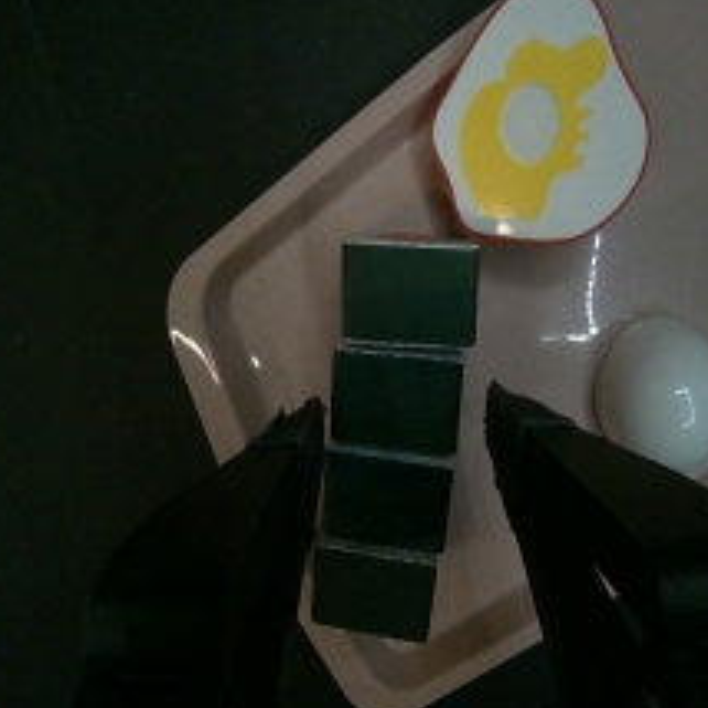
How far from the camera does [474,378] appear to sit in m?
0.175

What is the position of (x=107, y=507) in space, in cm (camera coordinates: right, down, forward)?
(-9.7, 4.6, 21.0)

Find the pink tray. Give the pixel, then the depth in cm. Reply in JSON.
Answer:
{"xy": [286, 279], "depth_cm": 18.4}

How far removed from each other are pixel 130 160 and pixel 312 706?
0.551 ft

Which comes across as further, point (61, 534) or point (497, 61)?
point (61, 534)

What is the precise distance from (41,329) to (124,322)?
3.3 cm

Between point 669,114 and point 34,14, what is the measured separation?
8.50 inches

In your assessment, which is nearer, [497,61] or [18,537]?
[497,61]

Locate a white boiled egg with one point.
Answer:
(660, 375)

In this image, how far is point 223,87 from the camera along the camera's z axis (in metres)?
0.182

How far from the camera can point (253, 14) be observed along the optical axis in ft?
0.584

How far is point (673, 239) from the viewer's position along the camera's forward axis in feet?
0.542

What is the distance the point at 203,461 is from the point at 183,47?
0.112m

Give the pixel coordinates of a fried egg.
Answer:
(540,117)

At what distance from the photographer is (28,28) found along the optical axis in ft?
0.609

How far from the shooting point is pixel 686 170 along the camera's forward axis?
16.3 centimetres

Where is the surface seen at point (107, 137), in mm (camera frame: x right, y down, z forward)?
(-88, -58, 188)

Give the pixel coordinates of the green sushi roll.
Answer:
(395,435)

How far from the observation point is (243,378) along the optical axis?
0.188m

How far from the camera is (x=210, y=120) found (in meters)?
0.184
